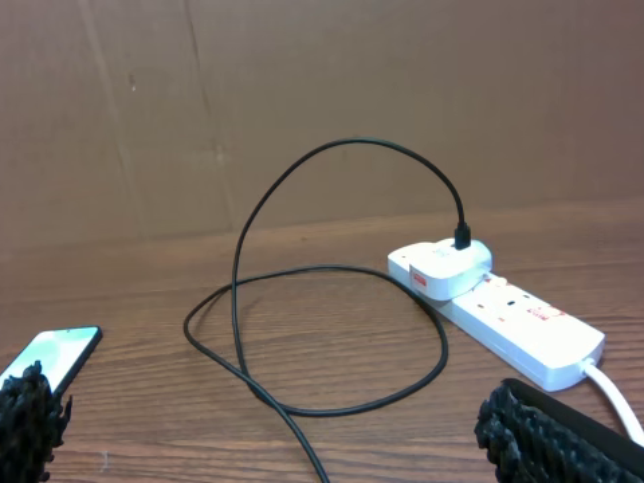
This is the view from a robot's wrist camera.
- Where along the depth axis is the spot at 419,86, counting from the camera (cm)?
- 55.9 centimeters
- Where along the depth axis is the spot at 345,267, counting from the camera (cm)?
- 51.3 centimeters
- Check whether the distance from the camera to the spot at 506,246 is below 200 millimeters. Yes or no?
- No
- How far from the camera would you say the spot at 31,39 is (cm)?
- 54.6 centimeters
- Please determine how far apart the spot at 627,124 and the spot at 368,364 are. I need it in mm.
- 464 millimeters
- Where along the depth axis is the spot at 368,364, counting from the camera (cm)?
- 36.8 centimeters
